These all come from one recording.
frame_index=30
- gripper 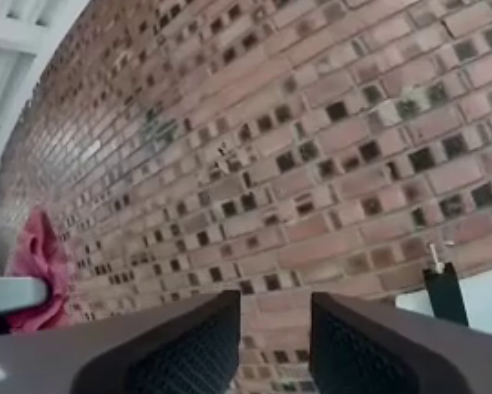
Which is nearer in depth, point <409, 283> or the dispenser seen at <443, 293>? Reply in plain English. The nearer to the camera, of point <409, 283> and the dispenser seen at <443, 293>, is the dispenser seen at <443, 293>.
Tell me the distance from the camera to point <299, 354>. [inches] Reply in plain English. The depth of point <299, 354> is 29.9 in.
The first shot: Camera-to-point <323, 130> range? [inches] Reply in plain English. Seen from the camera, point <323, 130> lies at a depth of 25.1 in.
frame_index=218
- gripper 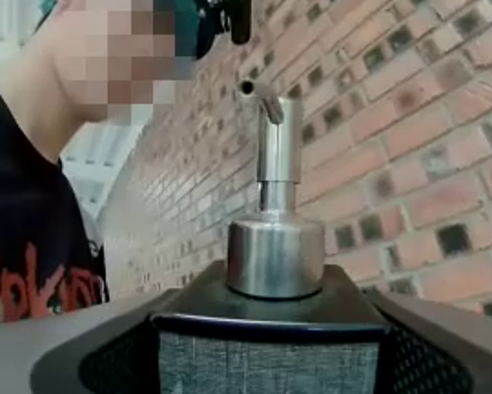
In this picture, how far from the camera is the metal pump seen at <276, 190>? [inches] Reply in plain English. The camera is separated from the metal pump seen at <276, 190> by 3.9 in.
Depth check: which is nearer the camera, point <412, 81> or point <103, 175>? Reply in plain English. Between point <412, 81> and point <103, 175>, the lens is nearest to point <412, 81>.
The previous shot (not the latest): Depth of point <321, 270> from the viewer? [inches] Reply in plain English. The z-distance from the camera to point <321, 270> is 27.1 in.
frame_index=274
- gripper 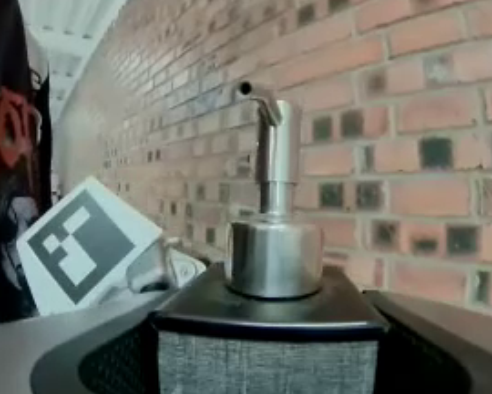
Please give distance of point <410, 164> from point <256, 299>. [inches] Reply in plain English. Point <410, 164> and point <256, 299> are 14.1 in apart.
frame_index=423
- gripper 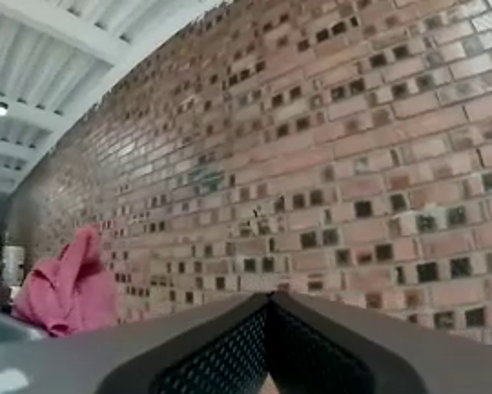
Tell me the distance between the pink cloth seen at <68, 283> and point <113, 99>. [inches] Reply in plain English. The straight-line distance between the pink cloth seen at <68, 283> and point <113, 99> is 80.5 in.
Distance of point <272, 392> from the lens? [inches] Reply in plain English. The depth at point <272, 392> is 31.0 in.
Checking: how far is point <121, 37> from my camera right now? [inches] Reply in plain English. Point <121, 37> sits 77.7 in from the camera.
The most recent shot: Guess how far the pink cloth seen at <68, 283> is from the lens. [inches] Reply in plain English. The depth at the pink cloth seen at <68, 283> is 6.9 in.
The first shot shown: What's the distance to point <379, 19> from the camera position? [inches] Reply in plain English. Relative to the camera, point <379, 19> sits at a depth of 20.4 in.
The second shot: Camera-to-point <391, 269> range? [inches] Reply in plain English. The image puts point <391, 269> at a depth of 16.7 in.
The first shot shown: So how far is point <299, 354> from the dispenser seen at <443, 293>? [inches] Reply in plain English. Straight-line distance, point <299, 354> to the dispenser seen at <443, 293>: 18.8 in.
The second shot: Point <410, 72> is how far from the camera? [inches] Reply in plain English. The camera sees point <410, 72> at a depth of 15.8 in.
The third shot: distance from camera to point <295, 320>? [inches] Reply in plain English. From the lens, point <295, 320> is about 3.3 in away.
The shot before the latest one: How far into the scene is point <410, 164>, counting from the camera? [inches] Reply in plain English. Point <410, 164> is at a depth of 14.0 in.
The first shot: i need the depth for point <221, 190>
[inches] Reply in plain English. Point <221, 190> sits 32.6 in from the camera.
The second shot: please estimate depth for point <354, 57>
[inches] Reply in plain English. The distance between the lens and point <354, 57> is 19.8 in.
